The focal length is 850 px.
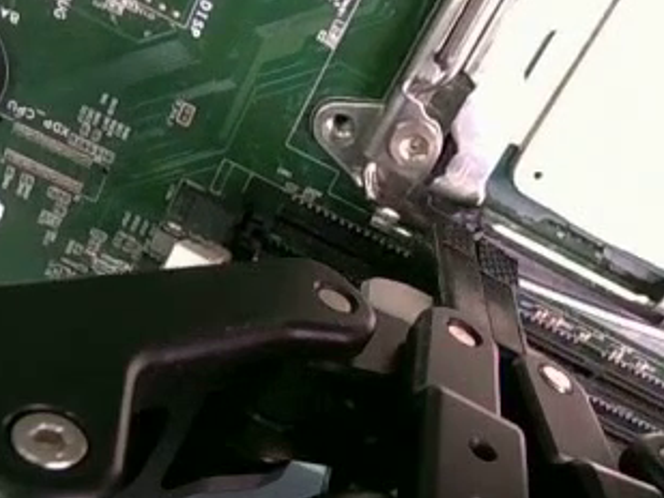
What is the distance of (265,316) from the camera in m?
0.103

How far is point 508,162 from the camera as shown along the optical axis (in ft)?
0.484

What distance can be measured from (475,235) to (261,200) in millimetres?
39

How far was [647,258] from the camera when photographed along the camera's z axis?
0.151m

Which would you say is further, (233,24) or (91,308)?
(233,24)

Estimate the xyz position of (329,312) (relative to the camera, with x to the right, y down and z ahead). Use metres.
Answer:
(0.000, 0.008, 0.111)

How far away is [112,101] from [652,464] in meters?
0.108

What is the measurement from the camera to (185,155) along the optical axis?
15.8 centimetres

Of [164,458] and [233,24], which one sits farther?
[233,24]

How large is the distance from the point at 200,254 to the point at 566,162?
64 mm

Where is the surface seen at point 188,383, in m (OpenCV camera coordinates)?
(-0.016, 0.015, 0.094)

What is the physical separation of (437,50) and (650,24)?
0.034 meters

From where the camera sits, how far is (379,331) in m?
0.121

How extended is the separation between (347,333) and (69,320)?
0.036 meters

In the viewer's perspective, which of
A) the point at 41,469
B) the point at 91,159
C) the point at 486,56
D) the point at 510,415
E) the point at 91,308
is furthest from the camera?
the point at 91,159

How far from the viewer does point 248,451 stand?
110mm

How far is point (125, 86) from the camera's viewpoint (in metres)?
0.154

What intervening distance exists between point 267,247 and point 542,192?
5.0cm

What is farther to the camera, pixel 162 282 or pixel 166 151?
pixel 166 151

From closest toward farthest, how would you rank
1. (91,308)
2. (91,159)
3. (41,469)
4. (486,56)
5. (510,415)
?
(41,469), (91,308), (510,415), (486,56), (91,159)

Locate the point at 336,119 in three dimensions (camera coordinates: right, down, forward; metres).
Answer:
(0.001, -0.023, 0.154)

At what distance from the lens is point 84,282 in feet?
0.310

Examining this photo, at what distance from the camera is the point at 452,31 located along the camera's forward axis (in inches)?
5.48
